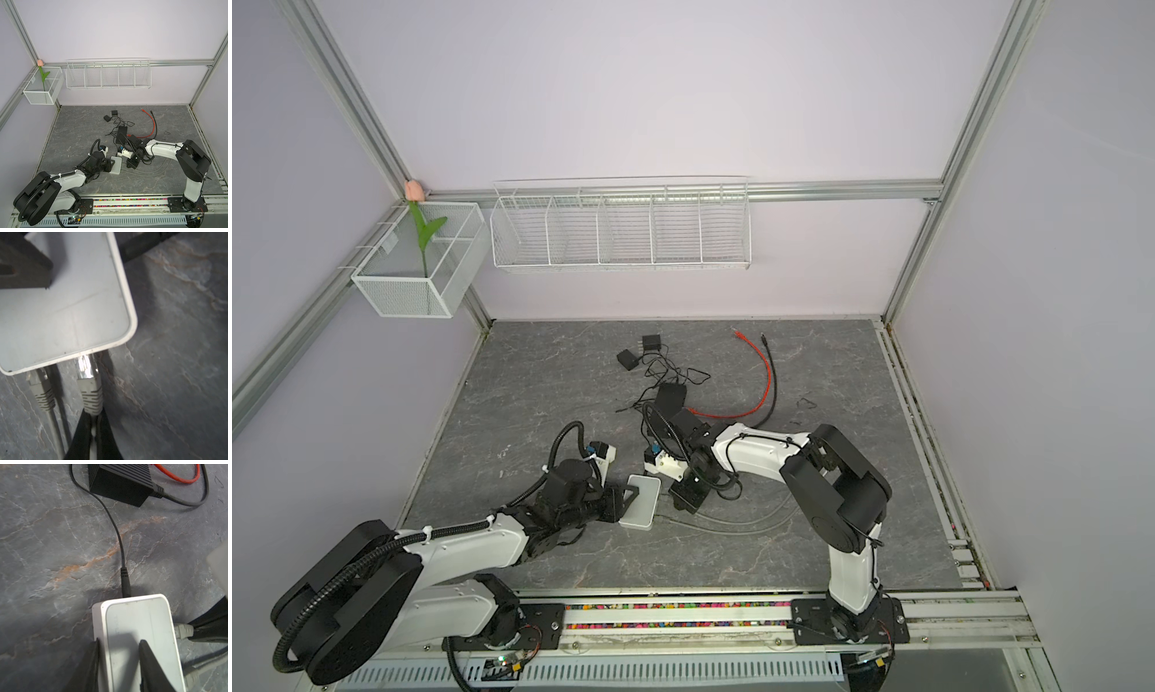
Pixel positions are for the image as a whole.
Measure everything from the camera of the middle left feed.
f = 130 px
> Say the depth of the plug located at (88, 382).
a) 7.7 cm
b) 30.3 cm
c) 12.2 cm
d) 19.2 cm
a
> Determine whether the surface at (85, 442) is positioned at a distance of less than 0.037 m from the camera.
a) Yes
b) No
b
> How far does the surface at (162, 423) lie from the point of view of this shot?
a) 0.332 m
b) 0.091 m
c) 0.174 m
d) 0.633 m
b
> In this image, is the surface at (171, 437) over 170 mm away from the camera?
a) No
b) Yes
a
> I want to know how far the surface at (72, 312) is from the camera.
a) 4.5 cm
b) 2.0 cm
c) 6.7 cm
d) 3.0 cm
c
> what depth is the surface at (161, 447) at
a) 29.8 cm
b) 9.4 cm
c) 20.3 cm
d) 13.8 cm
b
